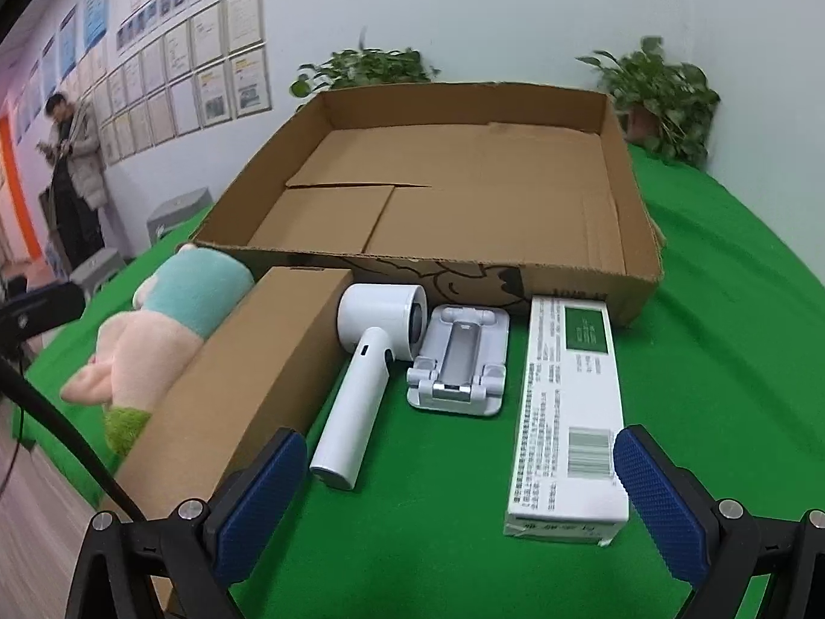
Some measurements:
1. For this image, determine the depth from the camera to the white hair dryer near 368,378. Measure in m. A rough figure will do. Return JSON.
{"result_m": 0.25}
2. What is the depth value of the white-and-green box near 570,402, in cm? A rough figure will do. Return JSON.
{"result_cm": 22}
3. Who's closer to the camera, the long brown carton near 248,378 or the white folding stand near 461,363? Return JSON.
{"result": "long brown carton"}
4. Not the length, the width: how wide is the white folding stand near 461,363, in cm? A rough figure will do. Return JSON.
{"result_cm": 7}
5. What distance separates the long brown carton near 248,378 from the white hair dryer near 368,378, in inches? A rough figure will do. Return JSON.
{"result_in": 3}
